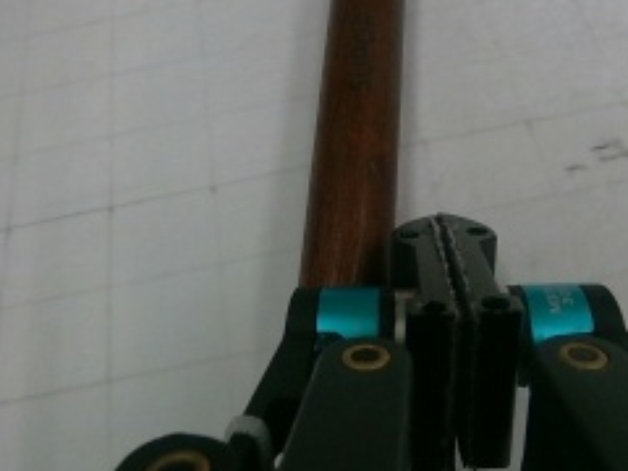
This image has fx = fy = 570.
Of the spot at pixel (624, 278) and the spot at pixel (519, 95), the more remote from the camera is the spot at pixel (519, 95).
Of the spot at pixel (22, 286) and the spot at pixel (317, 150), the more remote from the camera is the spot at pixel (22, 286).
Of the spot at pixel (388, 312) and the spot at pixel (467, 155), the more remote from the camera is the spot at pixel (467, 155).
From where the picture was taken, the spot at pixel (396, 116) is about 110 millimeters away.
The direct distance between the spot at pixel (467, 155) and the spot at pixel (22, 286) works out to 100 millimeters.
